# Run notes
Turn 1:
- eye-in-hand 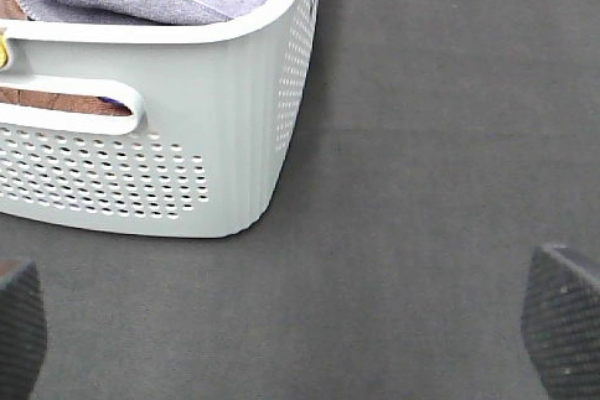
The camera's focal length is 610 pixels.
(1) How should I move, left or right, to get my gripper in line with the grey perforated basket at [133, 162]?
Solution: It's left for the grey perforated basket at [133, 162].
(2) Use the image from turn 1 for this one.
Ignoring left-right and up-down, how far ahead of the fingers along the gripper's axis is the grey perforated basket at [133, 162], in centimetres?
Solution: Approx. 20.2 cm.
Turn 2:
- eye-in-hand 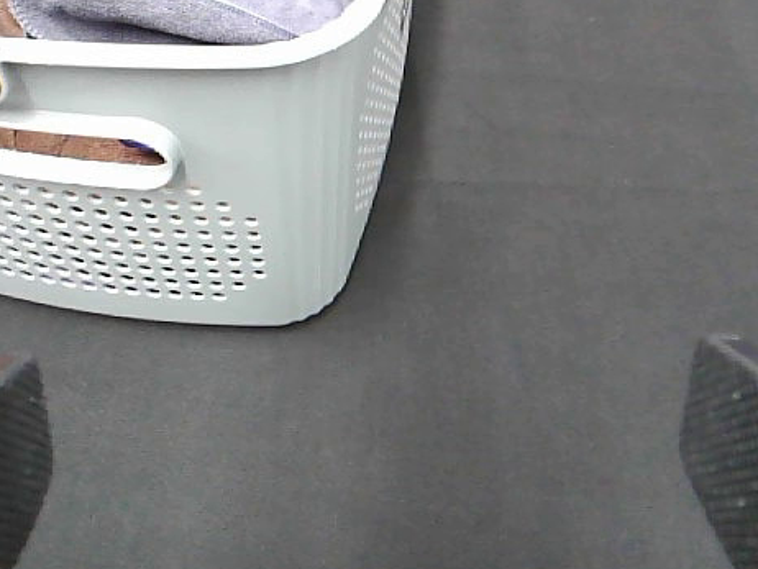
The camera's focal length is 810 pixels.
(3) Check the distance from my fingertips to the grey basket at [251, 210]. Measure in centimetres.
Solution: Around 20.3 cm, I'd say.
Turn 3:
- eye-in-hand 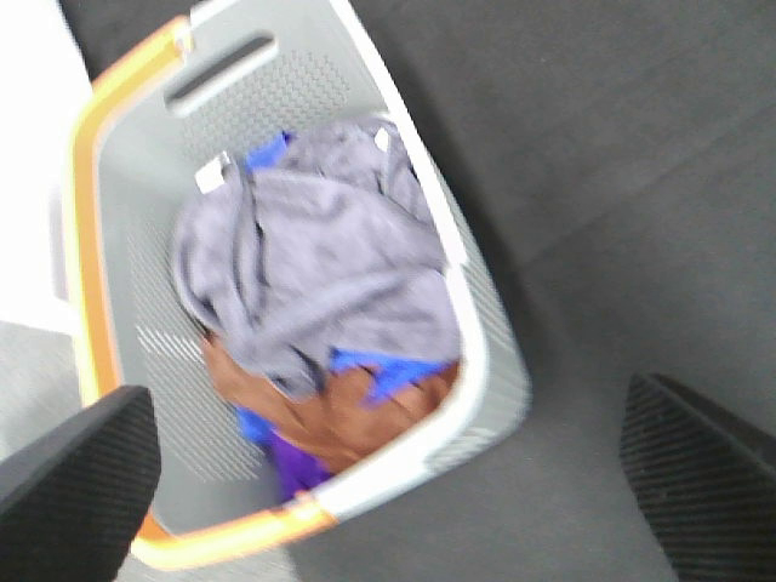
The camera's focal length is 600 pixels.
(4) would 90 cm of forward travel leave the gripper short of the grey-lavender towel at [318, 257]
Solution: No.
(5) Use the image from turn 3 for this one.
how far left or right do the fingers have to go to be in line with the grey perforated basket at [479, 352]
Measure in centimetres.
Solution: Just about 4.9 cm to the right.
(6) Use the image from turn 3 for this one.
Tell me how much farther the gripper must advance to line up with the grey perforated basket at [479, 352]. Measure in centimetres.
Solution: About 15.9 cm.
